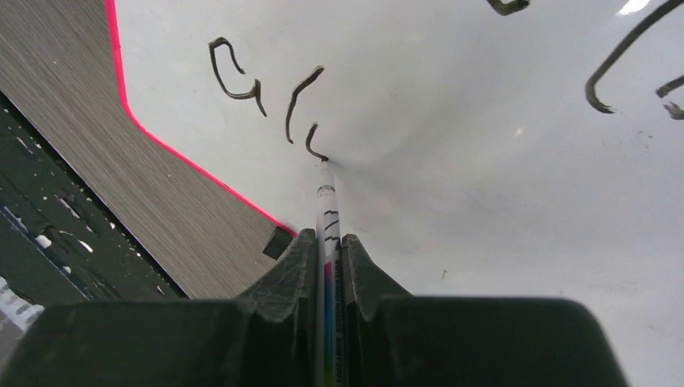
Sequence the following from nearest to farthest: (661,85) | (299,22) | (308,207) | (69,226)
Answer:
(661,85)
(299,22)
(308,207)
(69,226)

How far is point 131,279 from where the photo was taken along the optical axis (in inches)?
11.61

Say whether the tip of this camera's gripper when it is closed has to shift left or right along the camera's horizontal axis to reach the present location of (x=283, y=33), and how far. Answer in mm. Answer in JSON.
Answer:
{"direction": "left", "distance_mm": 20}

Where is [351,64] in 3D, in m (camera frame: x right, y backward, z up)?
(0.005, -0.141, 0.054)

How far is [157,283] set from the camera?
297mm

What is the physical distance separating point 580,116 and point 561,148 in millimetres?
15

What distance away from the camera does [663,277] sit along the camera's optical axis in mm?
152

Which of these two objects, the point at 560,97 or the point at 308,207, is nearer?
the point at 560,97

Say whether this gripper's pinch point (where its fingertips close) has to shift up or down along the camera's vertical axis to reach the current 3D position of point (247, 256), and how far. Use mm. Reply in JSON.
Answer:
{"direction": "down", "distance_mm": 32}

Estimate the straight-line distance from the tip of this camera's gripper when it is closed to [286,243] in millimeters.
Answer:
113

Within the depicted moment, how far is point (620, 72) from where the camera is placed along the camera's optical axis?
0.11m

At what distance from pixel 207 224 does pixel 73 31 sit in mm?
173

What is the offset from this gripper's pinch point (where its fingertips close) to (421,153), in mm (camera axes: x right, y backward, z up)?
(41, -10, 38)

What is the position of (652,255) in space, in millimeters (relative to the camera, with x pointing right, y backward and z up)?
(134, -146, -24)

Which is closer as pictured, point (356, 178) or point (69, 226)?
point (356, 178)

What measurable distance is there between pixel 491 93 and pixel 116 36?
19.1 centimetres

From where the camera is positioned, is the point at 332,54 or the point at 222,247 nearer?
the point at 332,54

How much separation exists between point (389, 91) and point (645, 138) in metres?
0.09

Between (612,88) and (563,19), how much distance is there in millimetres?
28

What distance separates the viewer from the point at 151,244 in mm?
290

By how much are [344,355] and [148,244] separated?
25.4 centimetres

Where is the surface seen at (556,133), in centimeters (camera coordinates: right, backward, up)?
(8.0, -12.7, 2.4)

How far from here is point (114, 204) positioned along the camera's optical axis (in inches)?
11.12

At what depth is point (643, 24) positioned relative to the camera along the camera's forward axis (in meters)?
0.10

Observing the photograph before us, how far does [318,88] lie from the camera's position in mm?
156

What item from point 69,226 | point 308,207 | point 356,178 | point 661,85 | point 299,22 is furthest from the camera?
point 69,226

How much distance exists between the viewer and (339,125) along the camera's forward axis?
16.7 cm
